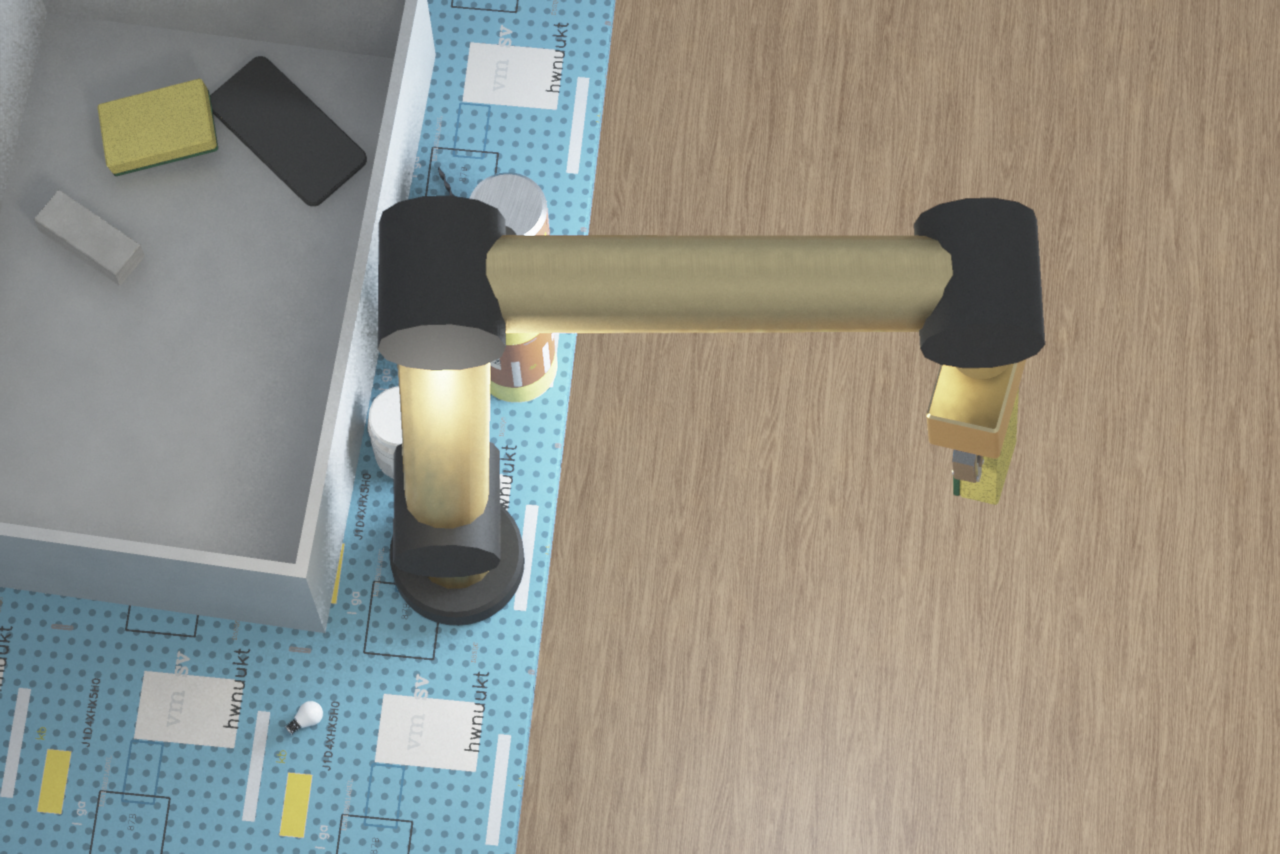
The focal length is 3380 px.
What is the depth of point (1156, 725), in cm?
402.4
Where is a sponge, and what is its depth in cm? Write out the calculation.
Position in the image: (157, 127)
Edge pixels: (103, 141), (212, 113)
Span in the image = √((212 - 103)² + (141 - 113)²) = 113 px
Physical span ≈ 10.9 cm
Distance = focal length · physical span / span in the image = 3380 · 10.9 / 113 = 326.0 cm
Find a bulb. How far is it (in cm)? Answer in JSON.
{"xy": [305, 717], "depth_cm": 308.7}
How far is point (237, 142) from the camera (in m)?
3.304
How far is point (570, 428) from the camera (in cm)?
416.2
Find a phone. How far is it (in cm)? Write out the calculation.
Position in the image: (287, 131)
Edge pixels: (260, 158), (313, 103)
Span in the image = √((313 - 260)² + (158 - 103)²) = 76 px
Physical span ≈ 7.6 cm
Distance = focal length · physical span / span in the image = 3380 · 7.6 / 76 = 338.0 cm
